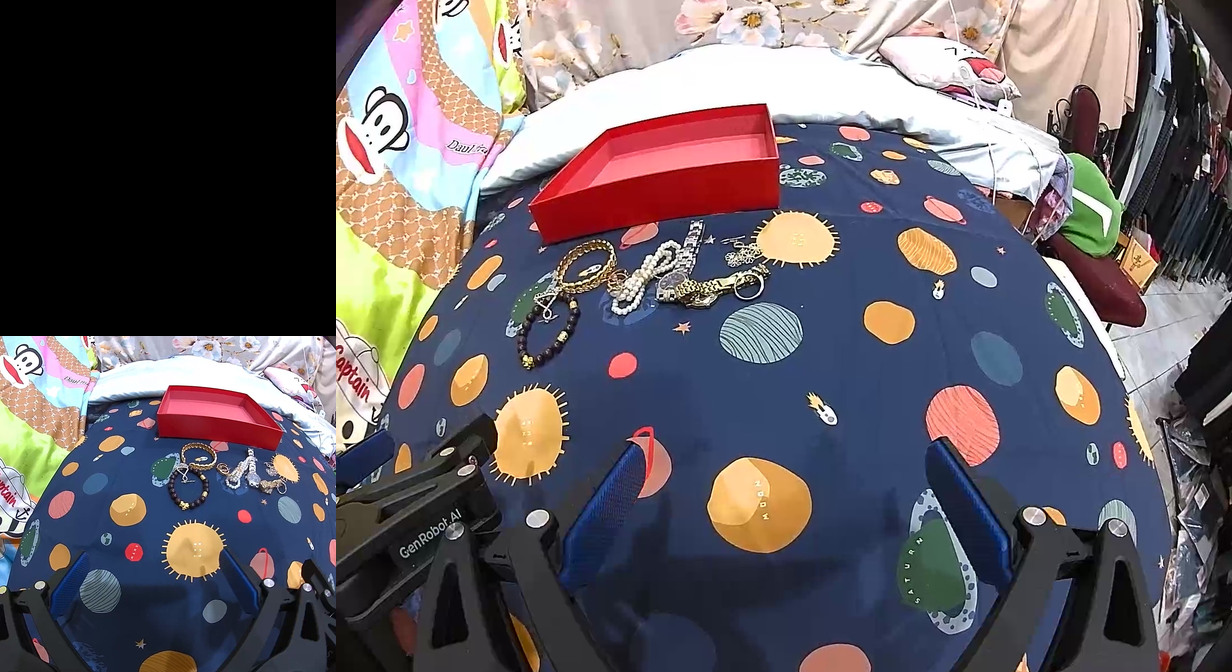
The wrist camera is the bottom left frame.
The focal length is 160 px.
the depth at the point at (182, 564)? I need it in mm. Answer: 154 mm.
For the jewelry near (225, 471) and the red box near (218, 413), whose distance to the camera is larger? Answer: The red box.
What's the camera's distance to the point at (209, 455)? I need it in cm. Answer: 25.1 cm.
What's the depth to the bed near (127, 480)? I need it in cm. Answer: 22.0 cm.
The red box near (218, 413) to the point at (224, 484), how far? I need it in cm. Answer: 24.9 cm.
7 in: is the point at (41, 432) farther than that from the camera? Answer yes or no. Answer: Yes.
